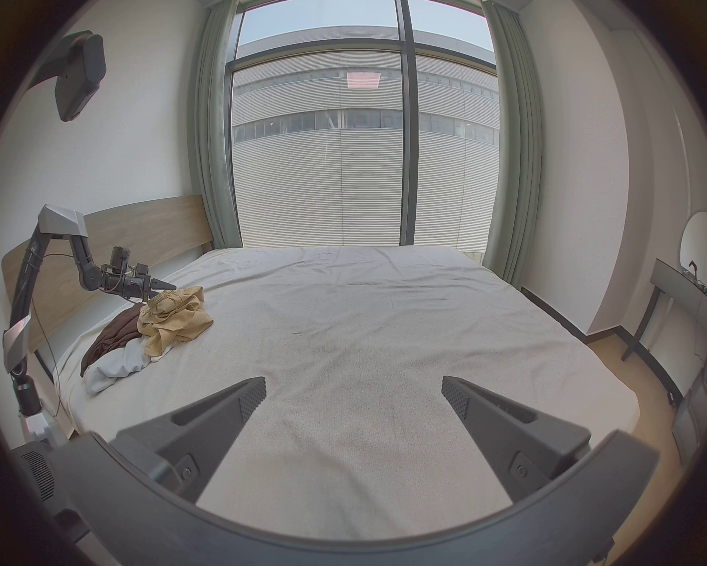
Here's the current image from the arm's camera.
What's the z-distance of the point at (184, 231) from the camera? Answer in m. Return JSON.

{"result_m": 1.054}

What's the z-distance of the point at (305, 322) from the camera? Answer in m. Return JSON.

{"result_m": 0.549}

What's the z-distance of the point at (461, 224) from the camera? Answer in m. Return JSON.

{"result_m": 1.346}

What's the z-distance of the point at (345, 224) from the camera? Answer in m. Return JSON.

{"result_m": 1.492}

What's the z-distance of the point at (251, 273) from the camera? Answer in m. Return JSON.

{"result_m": 0.890}

